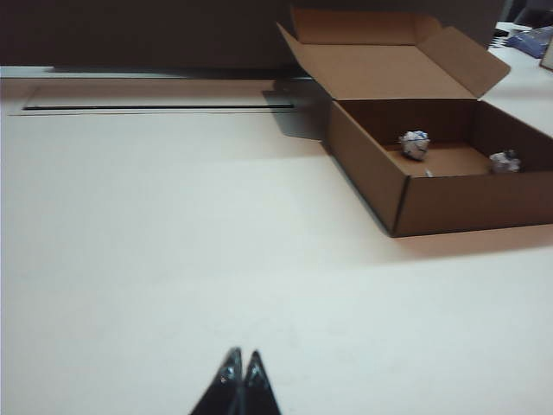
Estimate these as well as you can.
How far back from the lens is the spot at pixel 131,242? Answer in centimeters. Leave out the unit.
32.8

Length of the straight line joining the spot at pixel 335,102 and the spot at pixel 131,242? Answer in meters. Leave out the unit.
0.280

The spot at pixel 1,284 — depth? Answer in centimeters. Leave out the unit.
28.2

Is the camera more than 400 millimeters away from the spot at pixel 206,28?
Yes.

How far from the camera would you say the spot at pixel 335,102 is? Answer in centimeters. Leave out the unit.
46.6

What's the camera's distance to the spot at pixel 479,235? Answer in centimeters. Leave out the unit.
36.6

